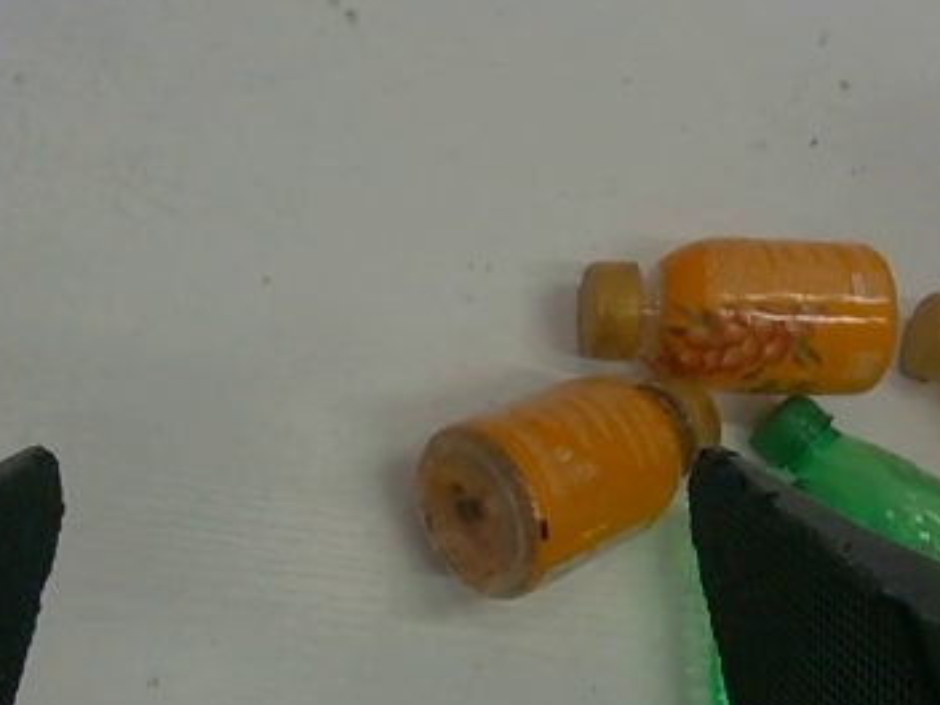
Input: If the photo were rotated 180 degrees, would the orange bottle at (x=572, y=468) be to the right or left of the green bottle at (x=863, y=482)?
Output: Right.
Input: In Hebrew reading order, which of the orange bottle at (x=572, y=468) or the green bottle at (x=863, y=482) would be read last?
Output: The orange bottle.
